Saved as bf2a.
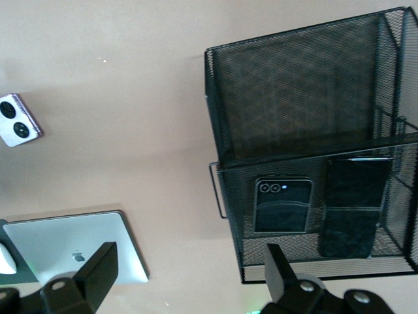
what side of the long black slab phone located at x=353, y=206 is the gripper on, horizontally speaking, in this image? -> left
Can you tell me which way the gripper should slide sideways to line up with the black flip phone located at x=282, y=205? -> right
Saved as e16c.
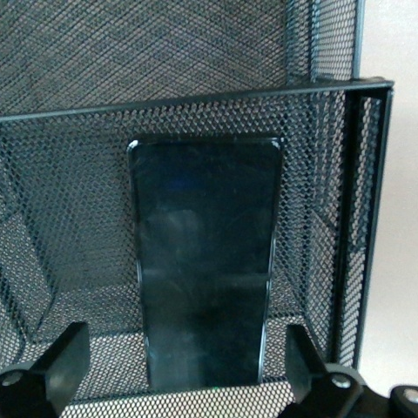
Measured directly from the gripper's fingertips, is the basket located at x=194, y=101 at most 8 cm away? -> nope
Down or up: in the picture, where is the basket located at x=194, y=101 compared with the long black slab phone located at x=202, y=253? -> up
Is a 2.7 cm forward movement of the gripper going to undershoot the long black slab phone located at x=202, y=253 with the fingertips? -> nope
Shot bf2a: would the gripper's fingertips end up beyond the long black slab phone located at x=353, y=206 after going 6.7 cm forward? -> nope
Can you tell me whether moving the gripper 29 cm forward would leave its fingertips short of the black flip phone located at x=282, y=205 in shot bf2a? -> nope
